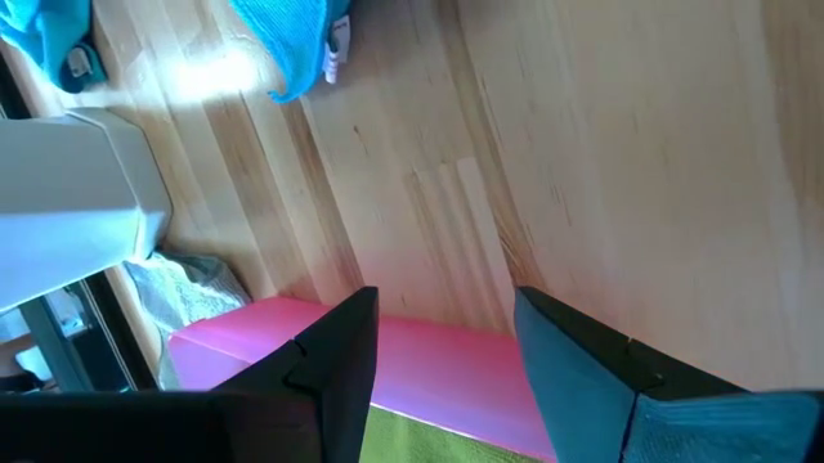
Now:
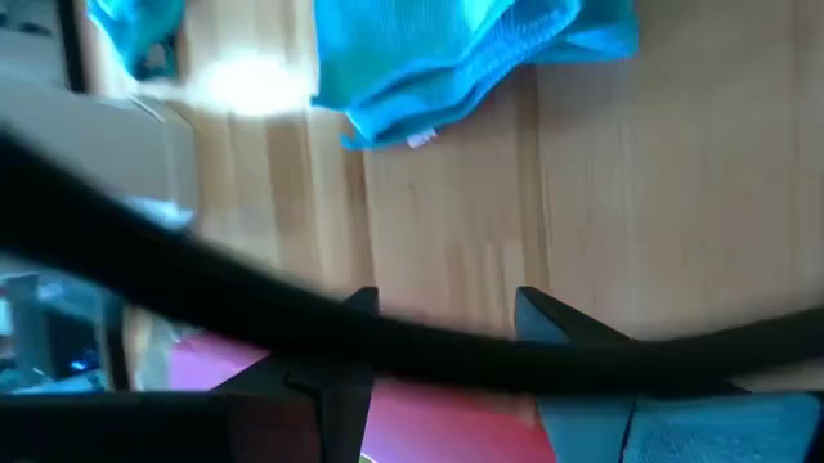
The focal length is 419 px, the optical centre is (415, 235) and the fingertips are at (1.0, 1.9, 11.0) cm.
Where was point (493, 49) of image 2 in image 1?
out of view
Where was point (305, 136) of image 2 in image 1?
[244, 108]
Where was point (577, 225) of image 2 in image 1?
[523, 124]
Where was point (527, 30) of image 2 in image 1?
out of view
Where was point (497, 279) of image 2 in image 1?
[461, 202]
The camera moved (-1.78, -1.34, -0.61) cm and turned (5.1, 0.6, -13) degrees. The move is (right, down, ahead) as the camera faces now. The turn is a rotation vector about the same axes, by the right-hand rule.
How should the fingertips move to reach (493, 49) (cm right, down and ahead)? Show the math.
In image 1: out of view, so can't triangulate
Estimated depth ≈ 14.2 cm
Right of the camera = (x - centre x) * depth / focal length = (493 - 415) * 14.2 / 419 = 2.6 cm
Down from the camera = (y - centre y) * depth / focal length = (49 - 235) * 14.2 / 419 = -6.3 cm
Offset = (right, down, depth) - fingertips = (2.6, -6.3, 14.2) - (1.0, 1.9, 11.0) = (1.6, -8.2, 3.2) cm
Between the fingers? no
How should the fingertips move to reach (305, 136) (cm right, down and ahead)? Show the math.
In image 1: (244, 108)
Lens distortion: small
Corrected for the turn = (244, 108) rotated by (-5.1, -0.6, 13) degrees = (272, 113)
Shift in x = 272 - 305 = -33 px
Pixels from centre = 272 - 415 = -143 px
Depth = (focal length * move right - pixels from centre * move ahead) / shift = (419 * (-1.78) - (-143) * (-0.61)) / (-33) = (-745.82 - 87.23) / (-33) = -833.05 / (-33) = 25.2 cm
Right of the camera = (x - centre x) * depth / focal length = (305 - 415) * 25.2 / 419 = -6.6 cm
Down from the camera = (y - centre y) * depth / focal length = (136 - 235) * 25.2 / 419 = -6.0 cm
Offset = (right, down, depth) - fingertips = (-6.6, -6.0, 25.2) - (1.0, 1.9, 11.0) = (-7.6, -7.9, 14.2) cm
Between the fingers? no
